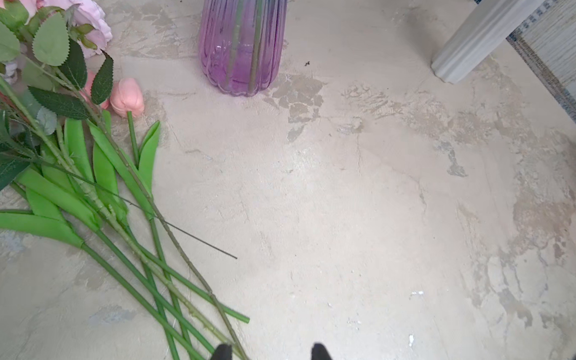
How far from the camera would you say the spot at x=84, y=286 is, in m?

I'd say 0.248 meters.

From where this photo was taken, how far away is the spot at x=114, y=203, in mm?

Somewhere near 273 millimeters.

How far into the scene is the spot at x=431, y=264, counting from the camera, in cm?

Maybe 35.1 centimeters.

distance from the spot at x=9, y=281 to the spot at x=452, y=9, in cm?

Around 80.3 centimeters, point to point.

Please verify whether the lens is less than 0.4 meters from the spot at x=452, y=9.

no

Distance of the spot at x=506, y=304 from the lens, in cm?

That's 35.4 centimeters.

